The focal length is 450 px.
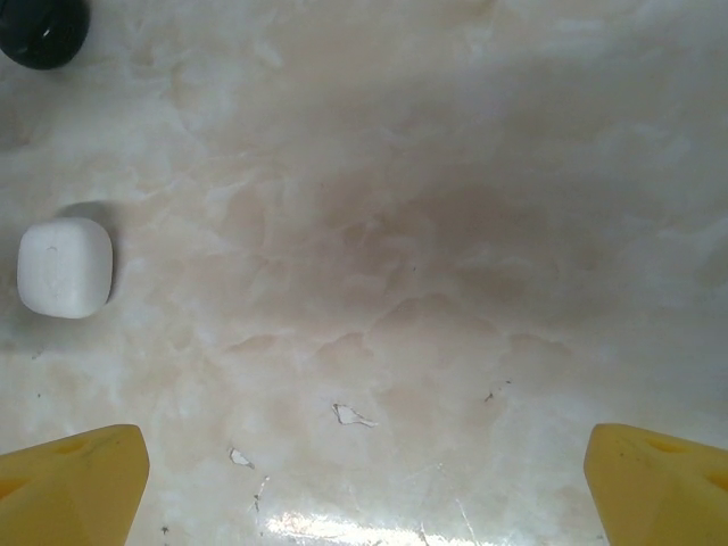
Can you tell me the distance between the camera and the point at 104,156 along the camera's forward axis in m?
0.214

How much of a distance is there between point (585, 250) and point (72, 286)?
20.2 centimetres

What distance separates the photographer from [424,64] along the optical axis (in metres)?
0.162

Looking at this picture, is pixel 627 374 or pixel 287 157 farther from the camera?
pixel 287 157

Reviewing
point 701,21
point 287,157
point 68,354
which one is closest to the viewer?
point 701,21

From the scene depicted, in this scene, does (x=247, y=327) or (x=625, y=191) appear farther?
(x=247, y=327)

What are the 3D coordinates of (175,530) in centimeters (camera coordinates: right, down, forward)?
(-8.1, 10.8, 18.9)

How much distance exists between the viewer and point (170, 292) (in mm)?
196

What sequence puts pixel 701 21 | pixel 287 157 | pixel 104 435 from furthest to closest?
pixel 287 157 → pixel 701 21 → pixel 104 435

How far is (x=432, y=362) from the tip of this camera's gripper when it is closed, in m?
0.067

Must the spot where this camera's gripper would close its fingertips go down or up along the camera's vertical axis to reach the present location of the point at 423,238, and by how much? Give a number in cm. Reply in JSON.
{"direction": "up", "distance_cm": 4.9}

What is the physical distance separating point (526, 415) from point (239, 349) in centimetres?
11.1

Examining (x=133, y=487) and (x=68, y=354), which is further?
(x=68, y=354)

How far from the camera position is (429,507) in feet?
0.503

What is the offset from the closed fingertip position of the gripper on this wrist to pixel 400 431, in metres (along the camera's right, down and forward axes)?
(0.012, 0.019, 0.065)

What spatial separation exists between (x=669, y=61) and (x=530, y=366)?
0.103 meters

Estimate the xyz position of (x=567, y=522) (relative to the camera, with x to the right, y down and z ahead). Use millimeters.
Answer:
(63, 77, 139)

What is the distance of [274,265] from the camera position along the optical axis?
17.9 centimetres

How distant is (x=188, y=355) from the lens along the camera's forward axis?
0.191m

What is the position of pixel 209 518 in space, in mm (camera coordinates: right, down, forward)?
(-64, 100, 184)

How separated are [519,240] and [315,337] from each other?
0.267 feet

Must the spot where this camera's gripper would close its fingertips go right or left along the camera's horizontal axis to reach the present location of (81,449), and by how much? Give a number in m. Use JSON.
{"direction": "left", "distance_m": 0.050}

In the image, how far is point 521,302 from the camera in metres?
0.147

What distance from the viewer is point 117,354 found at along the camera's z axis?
20.5cm

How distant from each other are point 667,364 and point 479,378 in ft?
0.181

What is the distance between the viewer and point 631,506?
0.259 ft

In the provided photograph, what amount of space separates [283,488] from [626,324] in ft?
0.444
